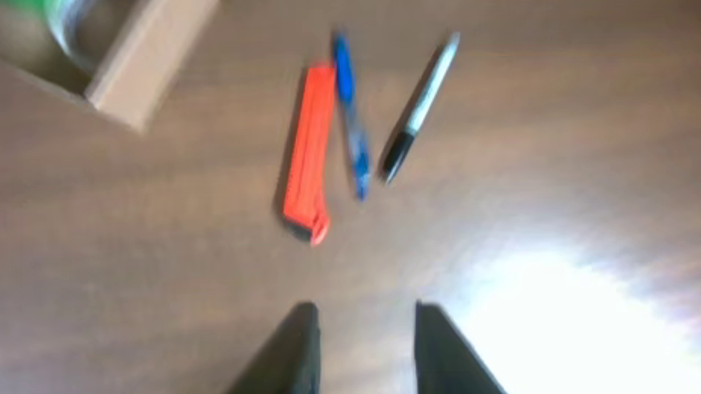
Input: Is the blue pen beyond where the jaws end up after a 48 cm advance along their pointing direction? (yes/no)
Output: No.
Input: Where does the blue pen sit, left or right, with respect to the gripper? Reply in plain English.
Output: Aligning the TCP with the blue pen requires a shift to the left.
